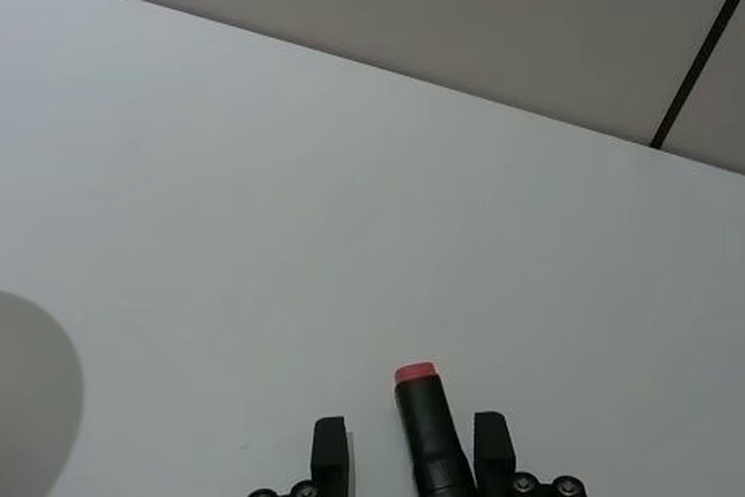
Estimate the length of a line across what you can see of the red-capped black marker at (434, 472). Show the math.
Actual size ≈ 1.4 cm
Edge pixels: (414, 478), (468, 463)
Size in pixels = √((468 − 414)² + (478 − 463)²) = 56 px
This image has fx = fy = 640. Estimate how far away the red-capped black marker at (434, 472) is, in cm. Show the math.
Distance = focal length × actual size ÷ size in pixels = 640 × 1.4 ÷ 56 = 16.0 cm
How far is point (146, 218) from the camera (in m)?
0.21
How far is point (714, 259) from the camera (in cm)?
21.6
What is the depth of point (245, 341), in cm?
19.6
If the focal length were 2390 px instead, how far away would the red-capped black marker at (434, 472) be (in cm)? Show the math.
Distance = focal length × actual size ÷ size in pixels = 2390 × 1.4 ÷ 56 = 59.8 cm
